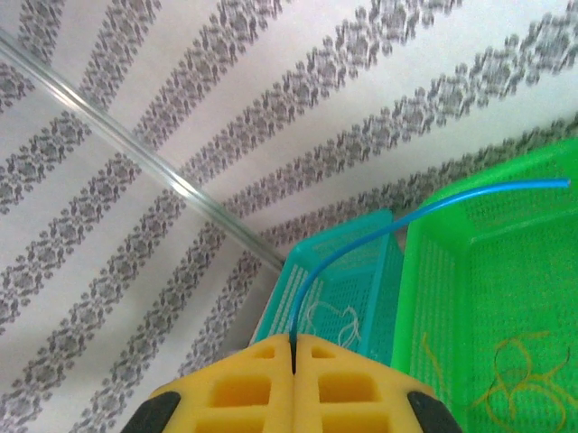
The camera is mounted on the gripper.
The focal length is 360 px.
Does the spot at (550, 405) appear closer to the camera than the spot at (170, 398) in this picture? Answer yes or no.
no

Distance of the spot at (176, 308) from the lens? I need it in cm.
83.4 cm

How far does the camera sit from the spot at (186, 145)? I need it in cm.
79.4 cm

Pick the nearer of the spot at (498, 327) and the spot at (38, 97).
the spot at (498, 327)

Give me the depth of the spot at (508, 286). I need it in cm.
46.7 cm

From the spot at (170, 398), how far is the spot at (176, 308)? I need it in cm.
82.9 cm

